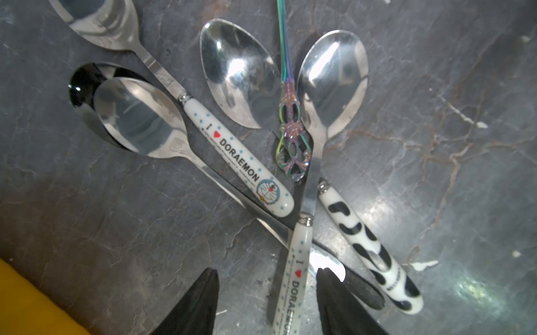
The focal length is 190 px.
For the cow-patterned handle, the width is 0.6 inches.
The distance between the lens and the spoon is 4.2 inches.
